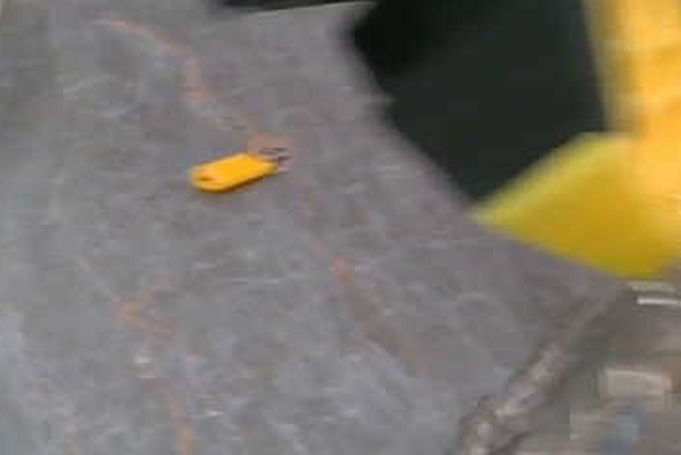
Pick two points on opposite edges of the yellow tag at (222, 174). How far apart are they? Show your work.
True size ~ 4.4 cm
Opposite edges: (193, 184), (268, 160)
Size in pixels = sqrt((268 - 193)**2 + (184 - 160)**2) = 79 px
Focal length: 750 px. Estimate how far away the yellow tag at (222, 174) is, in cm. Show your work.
Distance = focal length * true size / size in pixels = 750 * 4.4 / 79 = 41.8 cm
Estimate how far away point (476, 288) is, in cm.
36.5
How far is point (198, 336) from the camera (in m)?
0.33
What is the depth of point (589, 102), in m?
0.13
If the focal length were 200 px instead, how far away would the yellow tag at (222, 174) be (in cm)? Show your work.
Distance = focal length * true size / size in pixels = 200 * 4.4 / 79 = 11.1 cm
